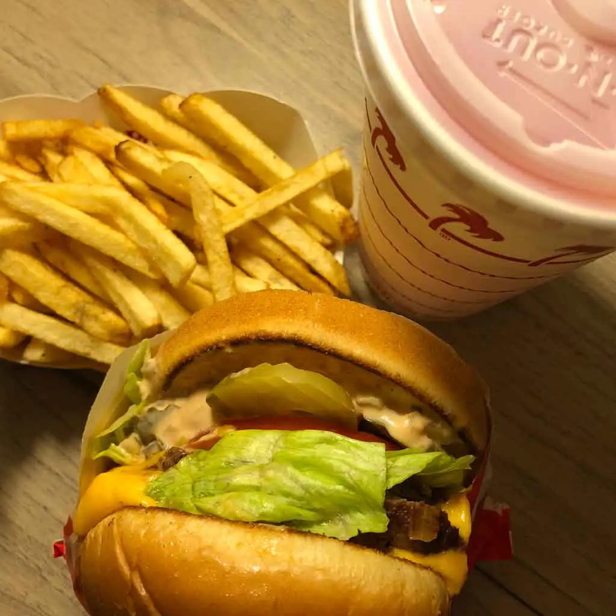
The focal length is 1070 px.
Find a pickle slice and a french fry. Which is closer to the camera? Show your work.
Pickle slice: pixel (281, 394), depth ≈ 31.6 cm
French fry: pixel (239, 197), depth ≈ 38.9 cm
Depths: 31.6 < 38.9
Answer: pickle slice
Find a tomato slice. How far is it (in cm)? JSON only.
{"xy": [308, 426], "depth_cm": 32.3}
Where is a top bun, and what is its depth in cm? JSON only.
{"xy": [327, 352], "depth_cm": 31.4}
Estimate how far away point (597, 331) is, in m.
0.417
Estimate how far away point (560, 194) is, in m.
0.261
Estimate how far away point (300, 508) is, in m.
0.296
